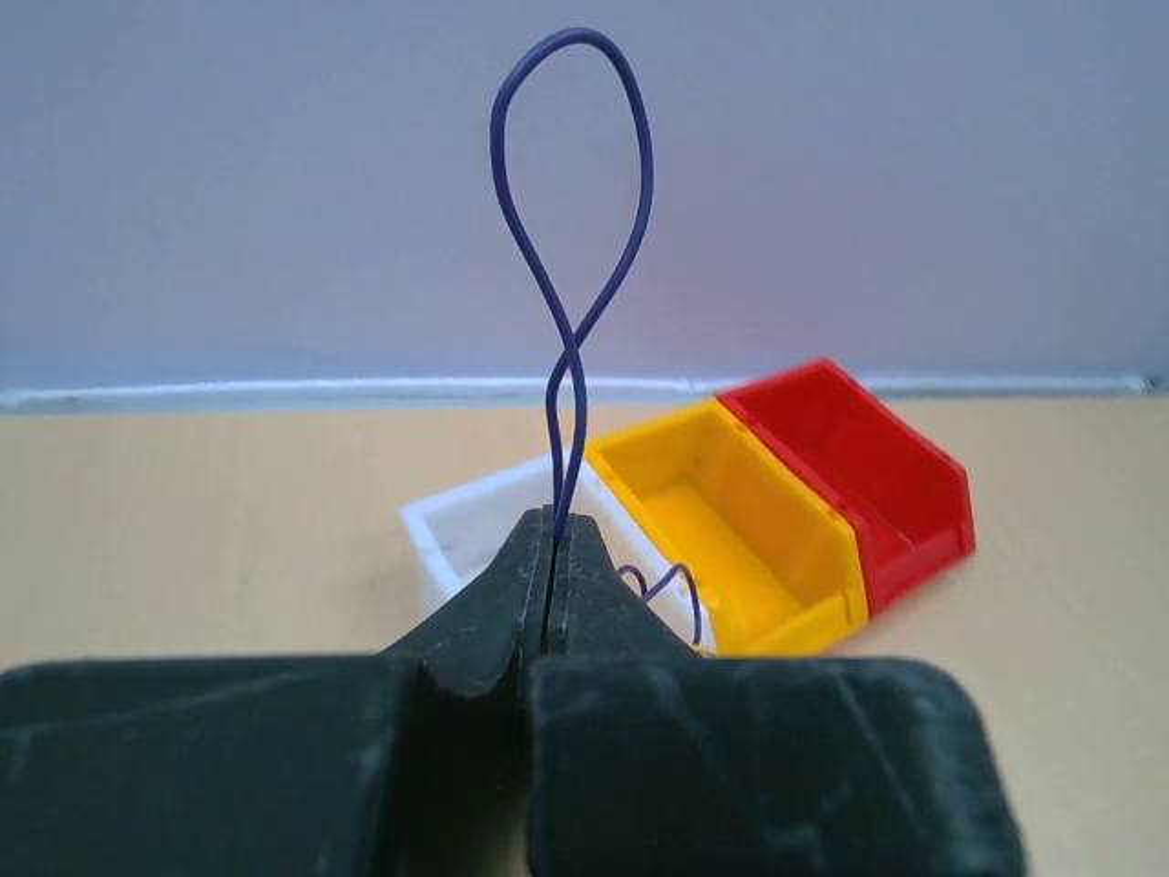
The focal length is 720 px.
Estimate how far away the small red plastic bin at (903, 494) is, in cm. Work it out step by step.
True size ≈ 17.9 cm
Opposite edges: (795, 369), (937, 573)
Size in pixels = √((937 - 795)² + (573 - 369)²) = 249 px
Depth = focal length · true size / size in pixels = 720 · 17.9 / 249 = 51.8 cm
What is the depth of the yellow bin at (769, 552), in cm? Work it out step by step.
True size ≈ 17.9 cm
Opposite edges: (668, 417), (823, 647)
Size in pixels = √((823 - 668)² + (647 - 417)²) = 277 px
Depth = focal length · true size / size in pixels = 720 · 17.9 / 277 = 46.5 cm
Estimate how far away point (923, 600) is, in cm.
51.4
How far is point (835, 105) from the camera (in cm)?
49.2
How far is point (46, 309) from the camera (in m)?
0.500
